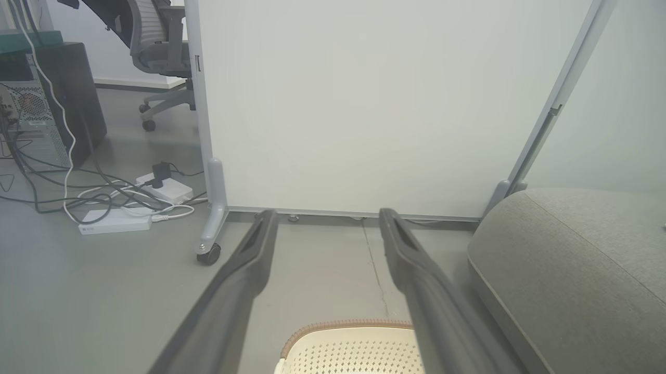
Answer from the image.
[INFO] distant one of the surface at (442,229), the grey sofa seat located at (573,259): surface at (442,229)
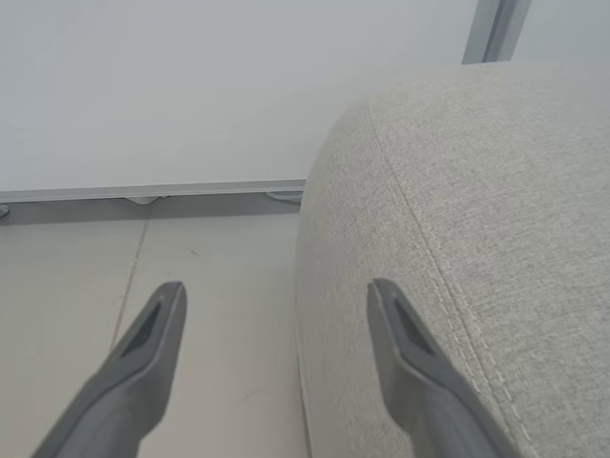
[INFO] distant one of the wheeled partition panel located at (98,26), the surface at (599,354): wheeled partition panel located at (98,26)
